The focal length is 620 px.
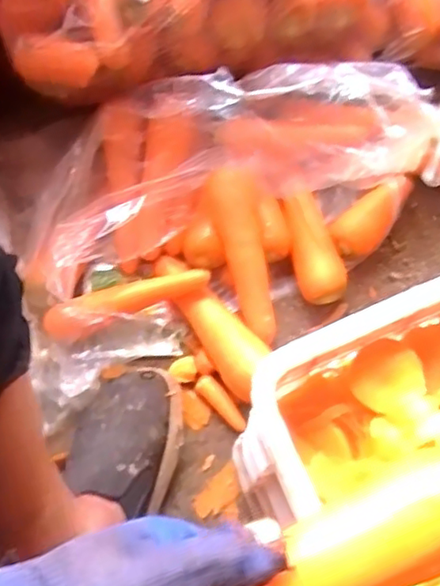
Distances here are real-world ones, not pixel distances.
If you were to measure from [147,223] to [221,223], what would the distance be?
3.25 inches

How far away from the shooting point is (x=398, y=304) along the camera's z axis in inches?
16.96

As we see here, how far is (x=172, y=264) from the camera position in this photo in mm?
704

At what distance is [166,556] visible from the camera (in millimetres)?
259

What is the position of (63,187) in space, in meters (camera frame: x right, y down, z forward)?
(-0.175, -0.119, 0.693)

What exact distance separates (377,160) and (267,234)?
141 millimetres

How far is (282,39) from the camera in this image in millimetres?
686

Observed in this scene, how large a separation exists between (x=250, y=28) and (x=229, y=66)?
5.9 cm

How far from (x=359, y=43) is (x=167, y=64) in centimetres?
24.5

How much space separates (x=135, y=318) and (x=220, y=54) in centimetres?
31.3

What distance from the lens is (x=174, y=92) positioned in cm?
66.7

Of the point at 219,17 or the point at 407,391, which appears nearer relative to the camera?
the point at 407,391

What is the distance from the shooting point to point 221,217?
0.689 m

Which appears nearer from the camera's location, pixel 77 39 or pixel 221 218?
pixel 77 39

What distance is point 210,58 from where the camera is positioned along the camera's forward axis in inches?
27.65

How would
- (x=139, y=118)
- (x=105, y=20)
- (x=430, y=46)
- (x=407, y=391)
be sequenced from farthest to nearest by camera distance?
(x=430, y=46) → (x=139, y=118) → (x=105, y=20) → (x=407, y=391)

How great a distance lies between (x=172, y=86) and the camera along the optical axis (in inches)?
26.23

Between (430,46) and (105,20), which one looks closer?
(105,20)

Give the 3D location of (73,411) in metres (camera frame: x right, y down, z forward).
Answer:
(-0.154, 0.124, 0.662)

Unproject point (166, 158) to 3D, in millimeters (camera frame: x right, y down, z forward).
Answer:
(-61, -153, 697)

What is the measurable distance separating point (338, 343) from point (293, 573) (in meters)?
0.180

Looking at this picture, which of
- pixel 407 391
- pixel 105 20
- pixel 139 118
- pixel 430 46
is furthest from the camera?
pixel 430 46

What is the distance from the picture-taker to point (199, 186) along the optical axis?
27.00 inches
